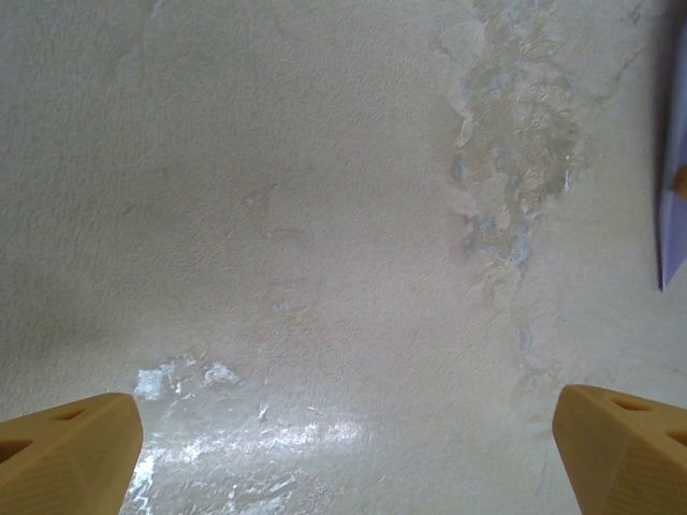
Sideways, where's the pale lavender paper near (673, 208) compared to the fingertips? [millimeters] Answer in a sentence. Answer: The lateral shift required before the jaws line up with the pale lavender paper is 200 mm to the right.
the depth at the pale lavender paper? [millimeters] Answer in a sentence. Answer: From where the picture was taken, the pale lavender paper is about 250 mm away.
